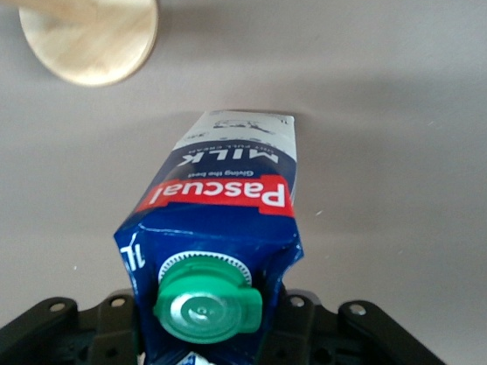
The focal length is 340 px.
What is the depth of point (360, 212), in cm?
34.2
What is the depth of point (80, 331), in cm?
10.8
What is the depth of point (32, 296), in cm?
39.0
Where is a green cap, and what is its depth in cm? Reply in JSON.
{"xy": [207, 304], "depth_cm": 10.2}
